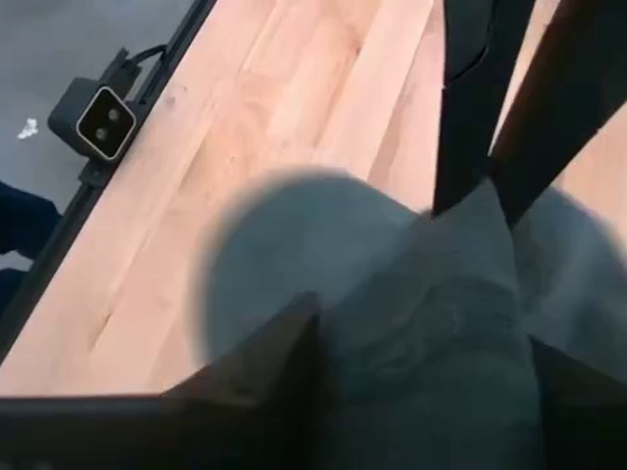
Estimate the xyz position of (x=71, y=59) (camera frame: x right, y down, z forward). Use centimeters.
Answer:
(-81.2, -59.2, 148.0)

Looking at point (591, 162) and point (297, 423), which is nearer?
point (297, 423)

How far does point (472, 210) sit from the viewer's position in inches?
3.25

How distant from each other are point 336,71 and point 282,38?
62 millimetres

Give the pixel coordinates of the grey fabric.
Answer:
(438, 328)

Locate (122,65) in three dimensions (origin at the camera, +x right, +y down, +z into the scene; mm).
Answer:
(-150, -133, 344)

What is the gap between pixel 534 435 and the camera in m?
0.061

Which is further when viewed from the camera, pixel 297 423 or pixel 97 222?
pixel 97 222

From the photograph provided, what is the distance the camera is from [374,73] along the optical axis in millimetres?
355

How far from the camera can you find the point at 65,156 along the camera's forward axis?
4.392 ft

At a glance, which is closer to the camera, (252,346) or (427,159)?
(252,346)

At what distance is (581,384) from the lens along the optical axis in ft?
0.193

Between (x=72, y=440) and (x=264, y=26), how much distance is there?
0.407 metres

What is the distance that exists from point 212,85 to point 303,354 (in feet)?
1.112

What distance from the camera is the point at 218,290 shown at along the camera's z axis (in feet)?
0.992

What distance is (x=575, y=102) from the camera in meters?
0.069

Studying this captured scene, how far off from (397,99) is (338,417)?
0.308 m

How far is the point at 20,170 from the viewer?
133.9 centimetres
